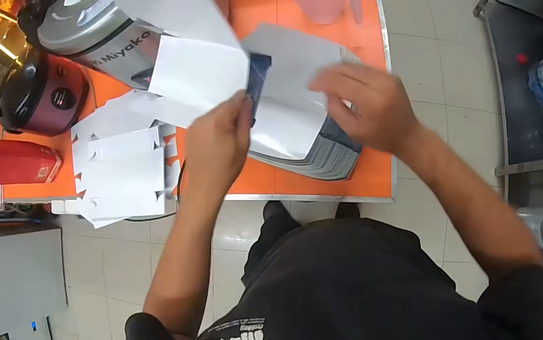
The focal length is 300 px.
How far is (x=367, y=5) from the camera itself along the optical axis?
67.3 centimetres

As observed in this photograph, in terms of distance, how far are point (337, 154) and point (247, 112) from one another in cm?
25.4

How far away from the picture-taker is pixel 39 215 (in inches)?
67.27

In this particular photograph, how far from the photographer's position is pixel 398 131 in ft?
0.931

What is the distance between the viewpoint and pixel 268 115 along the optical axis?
76.0 centimetres

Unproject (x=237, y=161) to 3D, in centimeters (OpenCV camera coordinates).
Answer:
(-4.0, -1.0, 35.0)

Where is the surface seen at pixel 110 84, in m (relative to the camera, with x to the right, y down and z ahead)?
(-0.764, -0.444, 1.275)

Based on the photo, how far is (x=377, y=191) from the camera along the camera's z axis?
63.5cm

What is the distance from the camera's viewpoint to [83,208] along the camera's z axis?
77.5 cm

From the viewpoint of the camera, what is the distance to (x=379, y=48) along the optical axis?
652 millimetres

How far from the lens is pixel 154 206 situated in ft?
2.348

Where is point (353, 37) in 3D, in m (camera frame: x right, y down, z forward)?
(0.197, -0.330, 0.669)

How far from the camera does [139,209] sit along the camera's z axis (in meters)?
0.725

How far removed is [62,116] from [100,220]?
350 mm
